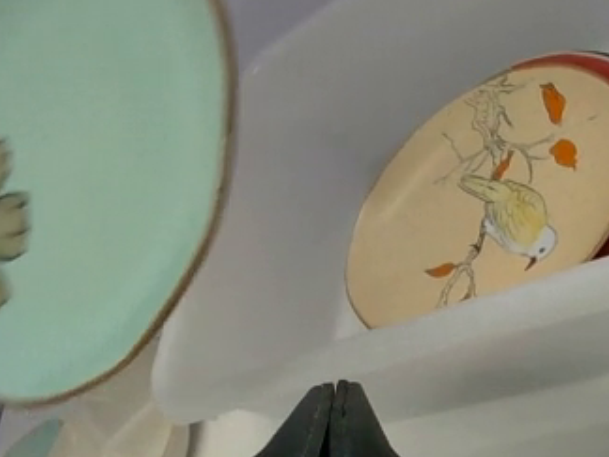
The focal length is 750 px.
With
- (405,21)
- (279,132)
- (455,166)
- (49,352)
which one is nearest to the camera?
(49,352)

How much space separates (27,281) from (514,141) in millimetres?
282

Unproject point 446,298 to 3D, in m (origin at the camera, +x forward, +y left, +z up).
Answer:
(0.416, -0.081, -0.039)

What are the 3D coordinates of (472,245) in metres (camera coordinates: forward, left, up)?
(0.426, -0.097, -0.010)

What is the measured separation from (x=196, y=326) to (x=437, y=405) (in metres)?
0.16

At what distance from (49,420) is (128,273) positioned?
61.0 cm

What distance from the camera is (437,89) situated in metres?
0.56

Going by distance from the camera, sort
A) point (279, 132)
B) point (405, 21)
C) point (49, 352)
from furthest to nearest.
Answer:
point (279, 132) → point (405, 21) → point (49, 352)

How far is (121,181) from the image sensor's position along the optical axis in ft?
0.95

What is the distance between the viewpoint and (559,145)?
0.41m

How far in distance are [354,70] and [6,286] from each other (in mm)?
328

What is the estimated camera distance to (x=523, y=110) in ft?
1.47

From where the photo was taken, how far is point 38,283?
31.5 cm

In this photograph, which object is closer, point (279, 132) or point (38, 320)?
point (38, 320)

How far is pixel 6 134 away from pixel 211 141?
0.417 ft

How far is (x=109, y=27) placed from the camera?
0.30 metres

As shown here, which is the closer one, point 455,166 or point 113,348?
point 113,348

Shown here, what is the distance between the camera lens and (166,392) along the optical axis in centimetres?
43.5

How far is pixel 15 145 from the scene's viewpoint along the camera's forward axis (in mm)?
335

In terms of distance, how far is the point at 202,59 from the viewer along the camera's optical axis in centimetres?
26.5

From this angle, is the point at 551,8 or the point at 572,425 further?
the point at 551,8

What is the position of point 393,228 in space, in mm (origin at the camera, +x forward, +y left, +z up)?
(481, -58, 0)
